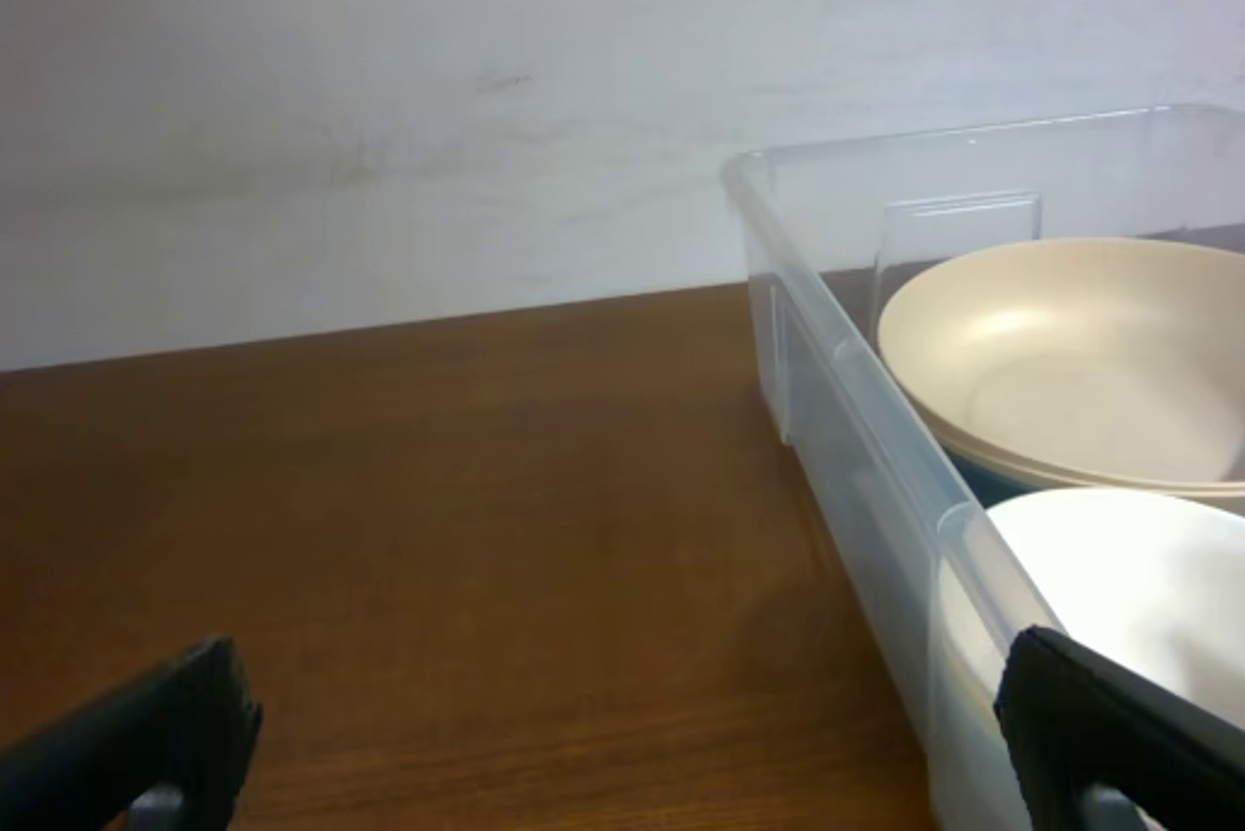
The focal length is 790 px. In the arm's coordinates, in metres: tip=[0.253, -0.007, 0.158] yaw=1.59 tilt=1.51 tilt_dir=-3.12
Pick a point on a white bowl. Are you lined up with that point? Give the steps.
White bowl: at (1161, 367)
Spot straight below the gripper: below the picture
Gap right in the picture ~ 0.252 m
Gap up in the picture ~ 0.280 m
Picture right, in the arm's axes = (cos(yaw), sin(yaw)) = (cos(1.59), sin(1.59)) = (-0.019, 1.000)
Picture up, in the arm's axes = (-sin(yaw), cos(yaw)) = (-1.000, -0.019)
Move = gap right * picture right + gap up * picture up = 0.252 * (-0.019, 1.000) + 0.280 * (-1.000, -0.019) = (-0.285, 0.247) m
New position = tip + move = (0.253, -0.007) + (-0.285, 0.247) = (-0.032, 0.240) m
Distance to move = sqrt((-0.285)**2 + 0.247**2) = 0.377 m
Lined up (within 0.02 m)? 0.377 >= 0.02, so no
